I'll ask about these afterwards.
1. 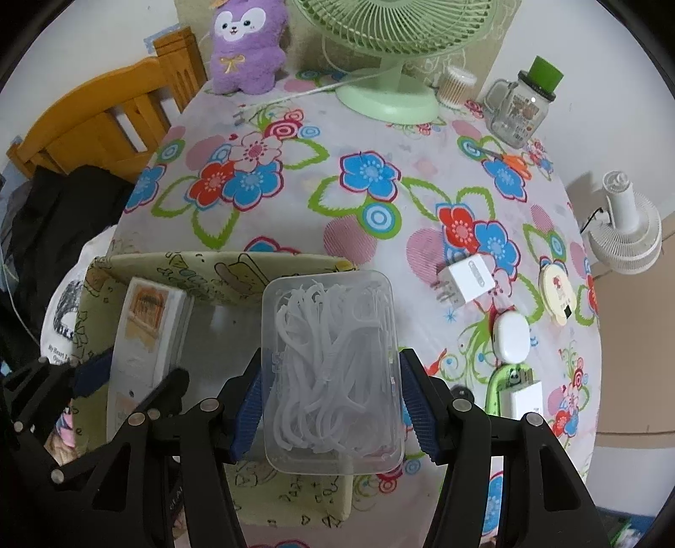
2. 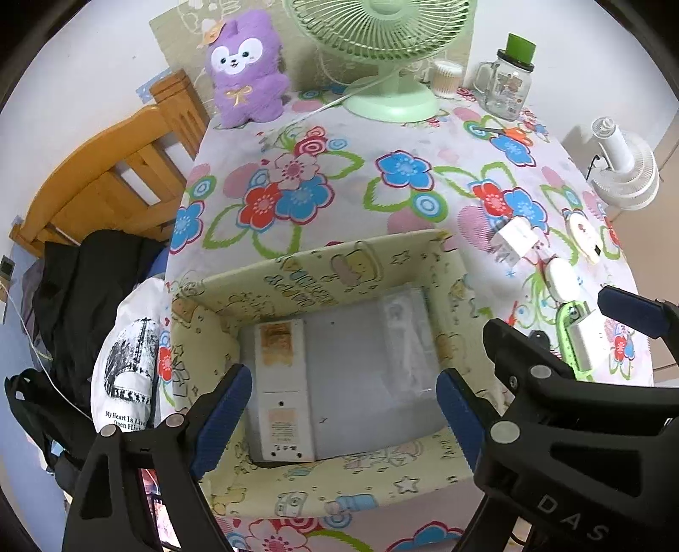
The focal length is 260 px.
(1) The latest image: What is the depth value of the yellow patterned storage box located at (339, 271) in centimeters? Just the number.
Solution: 17.5
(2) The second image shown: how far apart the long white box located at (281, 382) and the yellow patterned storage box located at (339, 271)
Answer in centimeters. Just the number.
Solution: 10.2
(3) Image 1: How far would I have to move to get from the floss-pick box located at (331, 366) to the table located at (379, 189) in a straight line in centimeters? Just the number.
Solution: 23.1
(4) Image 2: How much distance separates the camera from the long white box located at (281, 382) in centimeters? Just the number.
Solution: 20.1
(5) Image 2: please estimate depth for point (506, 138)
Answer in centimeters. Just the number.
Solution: 32.8
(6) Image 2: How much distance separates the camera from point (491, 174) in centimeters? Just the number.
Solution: 29.7
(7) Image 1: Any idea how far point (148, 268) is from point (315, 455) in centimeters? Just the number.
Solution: 15.1
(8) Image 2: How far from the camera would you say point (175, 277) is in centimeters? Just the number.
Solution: 27.8
